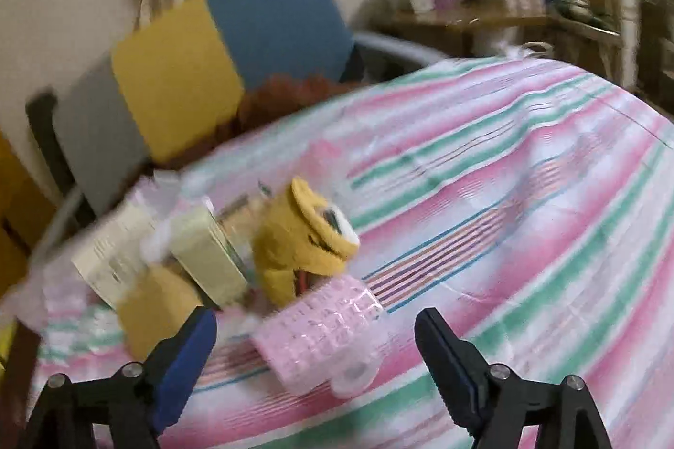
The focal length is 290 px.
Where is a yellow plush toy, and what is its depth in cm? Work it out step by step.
Pixel: (295, 240)
Opposite edges: (259, 282), (335, 208)
Span in the image = √((335 − 259)² + (282 − 208)²) = 106 px
Real span ≈ 6.4 cm
Depth = focal length × real span ÷ span in the image = 290 × 6.4 ÷ 106 = 17.5 cm
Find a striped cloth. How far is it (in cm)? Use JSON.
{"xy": [526, 199], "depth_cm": 18.3}
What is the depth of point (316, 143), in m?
0.215
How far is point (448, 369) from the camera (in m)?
0.077
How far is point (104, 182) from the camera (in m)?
0.874
